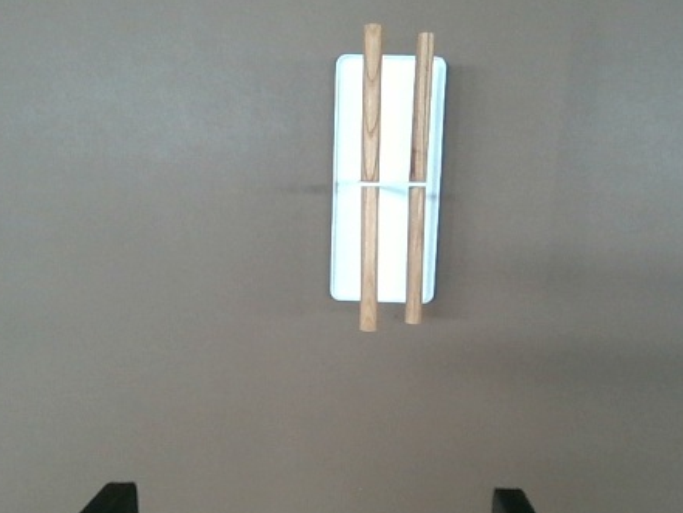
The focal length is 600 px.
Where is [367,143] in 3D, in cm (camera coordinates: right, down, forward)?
(2.1, -8.8, 47.7)

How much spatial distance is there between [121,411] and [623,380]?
542 mm

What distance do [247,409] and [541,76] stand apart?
45.6cm

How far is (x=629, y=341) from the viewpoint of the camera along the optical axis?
2.011 feet

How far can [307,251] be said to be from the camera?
2.043 ft

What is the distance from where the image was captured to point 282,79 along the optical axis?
603 mm

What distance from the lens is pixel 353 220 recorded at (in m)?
0.606

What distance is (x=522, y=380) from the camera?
624mm

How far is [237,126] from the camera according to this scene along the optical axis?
0.611m

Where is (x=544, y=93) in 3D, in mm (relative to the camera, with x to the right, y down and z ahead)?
(198, -158, 589)

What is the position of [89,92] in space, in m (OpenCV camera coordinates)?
(-0.253, -0.164, 0.615)

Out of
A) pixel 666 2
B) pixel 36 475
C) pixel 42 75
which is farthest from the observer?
pixel 36 475

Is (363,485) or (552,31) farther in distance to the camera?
(363,485)

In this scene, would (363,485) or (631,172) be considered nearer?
(631,172)

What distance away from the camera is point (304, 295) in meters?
0.628

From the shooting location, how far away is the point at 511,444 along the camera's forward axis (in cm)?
63.3

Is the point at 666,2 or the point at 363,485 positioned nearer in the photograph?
the point at 666,2

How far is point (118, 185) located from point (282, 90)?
0.194m

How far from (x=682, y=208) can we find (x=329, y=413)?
1.373 ft

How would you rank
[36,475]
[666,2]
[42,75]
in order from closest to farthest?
[666,2]
[42,75]
[36,475]

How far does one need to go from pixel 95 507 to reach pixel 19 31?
613mm

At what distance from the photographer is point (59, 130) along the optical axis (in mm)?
622

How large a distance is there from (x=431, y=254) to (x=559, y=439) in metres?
0.245
